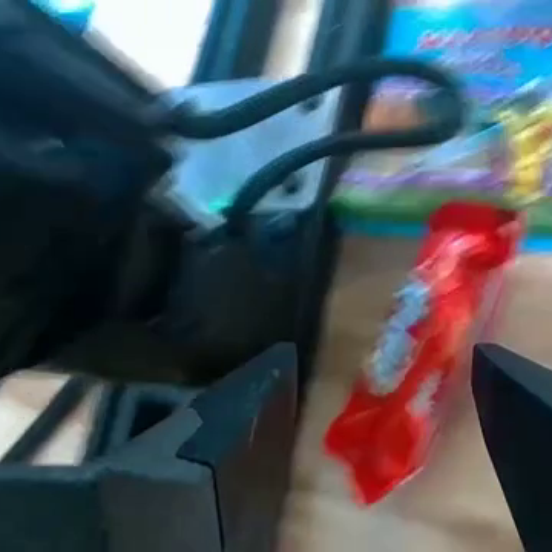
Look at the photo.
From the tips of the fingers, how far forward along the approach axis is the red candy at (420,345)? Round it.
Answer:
Still 1 inch.
